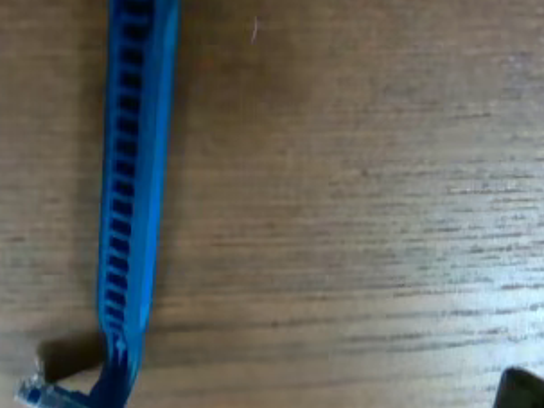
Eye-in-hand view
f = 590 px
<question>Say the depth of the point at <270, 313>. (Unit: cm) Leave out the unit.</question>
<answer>14.4</answer>
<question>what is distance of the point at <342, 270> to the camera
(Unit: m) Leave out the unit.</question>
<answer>0.141</answer>
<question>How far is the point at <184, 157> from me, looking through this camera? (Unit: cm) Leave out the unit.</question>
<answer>12.3</answer>
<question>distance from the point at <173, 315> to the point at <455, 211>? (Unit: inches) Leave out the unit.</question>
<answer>2.8</answer>
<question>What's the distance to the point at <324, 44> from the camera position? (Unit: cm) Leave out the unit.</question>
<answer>11.6</answer>
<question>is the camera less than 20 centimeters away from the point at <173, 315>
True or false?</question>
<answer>true</answer>
